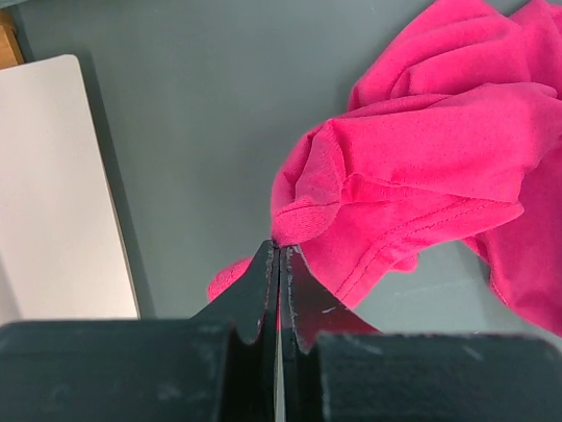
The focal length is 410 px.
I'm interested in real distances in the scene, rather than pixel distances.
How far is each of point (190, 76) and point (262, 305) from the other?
244 mm

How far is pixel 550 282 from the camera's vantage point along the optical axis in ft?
0.868

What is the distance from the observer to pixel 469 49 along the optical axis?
0.780 ft

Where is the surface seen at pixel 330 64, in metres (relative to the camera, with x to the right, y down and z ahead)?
(0.034, -0.102, 0.279)

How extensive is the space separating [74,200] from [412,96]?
24.1 cm

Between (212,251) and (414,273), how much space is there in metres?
0.152

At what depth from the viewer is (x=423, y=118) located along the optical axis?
8.71 inches

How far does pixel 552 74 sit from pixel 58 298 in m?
0.364

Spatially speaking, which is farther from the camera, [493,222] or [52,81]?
[52,81]

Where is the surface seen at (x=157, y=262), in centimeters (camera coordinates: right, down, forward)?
(-9.8, 4.0, 32.2)

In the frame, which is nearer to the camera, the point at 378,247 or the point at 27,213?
the point at 378,247

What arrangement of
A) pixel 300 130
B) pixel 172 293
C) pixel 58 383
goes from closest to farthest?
pixel 58 383
pixel 300 130
pixel 172 293

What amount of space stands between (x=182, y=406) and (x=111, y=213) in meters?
0.285

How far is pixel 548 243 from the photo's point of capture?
0.261 metres

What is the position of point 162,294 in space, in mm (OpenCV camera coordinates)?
(-95, 67, 327)

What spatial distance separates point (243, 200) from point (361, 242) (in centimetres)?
9.5

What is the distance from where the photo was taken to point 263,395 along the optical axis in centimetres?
6.2

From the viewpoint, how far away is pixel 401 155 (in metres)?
0.226

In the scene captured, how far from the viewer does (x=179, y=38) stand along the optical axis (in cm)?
28.8

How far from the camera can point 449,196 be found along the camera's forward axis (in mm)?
240

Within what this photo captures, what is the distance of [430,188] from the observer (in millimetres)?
228

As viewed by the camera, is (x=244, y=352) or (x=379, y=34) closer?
(x=244, y=352)

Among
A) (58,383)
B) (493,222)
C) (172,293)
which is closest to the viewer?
(58,383)
